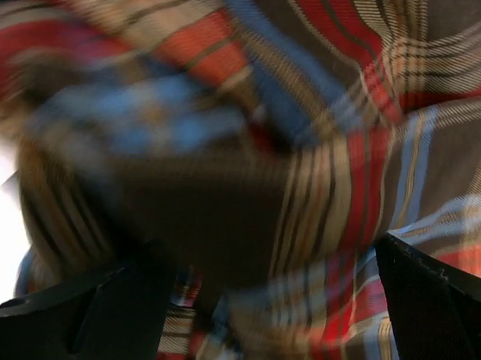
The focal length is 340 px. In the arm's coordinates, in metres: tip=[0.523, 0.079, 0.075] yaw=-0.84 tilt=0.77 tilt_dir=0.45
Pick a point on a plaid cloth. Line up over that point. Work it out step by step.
Plaid cloth: at (179, 123)
Spot straight below the gripper: (273, 241)
Offset right in the image: about -0.038 m
Offset up in the image: about 0.049 m
Image right, in the arm's axes = (cos(yaw), sin(yaw)) = (cos(-0.84), sin(-0.84)) = (0.667, -0.745)
Image up, in the arm's axes = (-sin(yaw), cos(yaw)) = (0.745, 0.667)
Move = offset right * image right + offset up * image up = -0.038 * (0.667, -0.745) + 0.049 * (0.745, 0.667) = (0.011, 0.061) m
Goal = tip + move = (0.523, 0.079) + (0.011, 0.061) = (0.534, 0.140) m
Distance to move = sqrt(0.011^2 + 0.061^2) = 0.062 m
Lined up before the move (within 0.02 m)? 0.062 >= 0.02, so no
